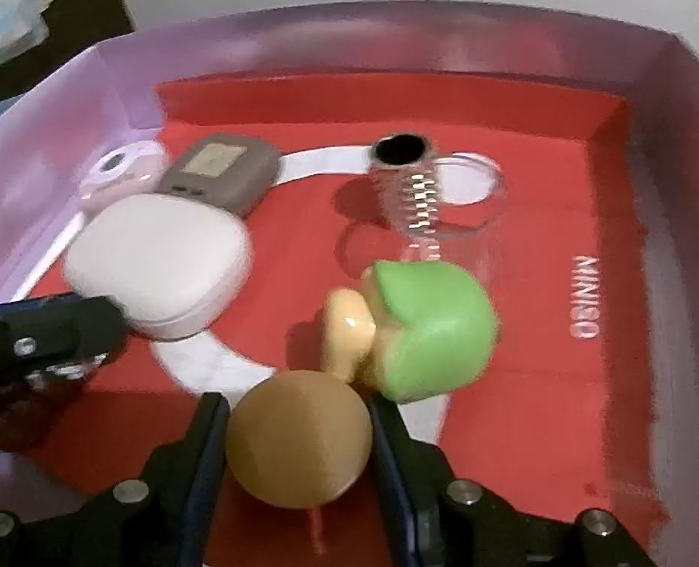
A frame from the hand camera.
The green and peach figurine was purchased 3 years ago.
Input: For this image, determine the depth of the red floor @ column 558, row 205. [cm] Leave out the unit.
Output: 17.2
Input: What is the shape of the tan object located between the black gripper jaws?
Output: The tan object appears round.
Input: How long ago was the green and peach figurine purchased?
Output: 3 years ago
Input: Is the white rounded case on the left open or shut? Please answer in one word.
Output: Shut
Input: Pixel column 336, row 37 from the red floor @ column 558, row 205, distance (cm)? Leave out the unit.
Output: 12.6
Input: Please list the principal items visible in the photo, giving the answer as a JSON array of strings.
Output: ["white rounded case", "grey device with a small panel", "small pink object", "metal spring-like coil", "clear round object", "green and peach figurine", "round tan object", "red bag with white lettering", "purple container", "black gripper"]
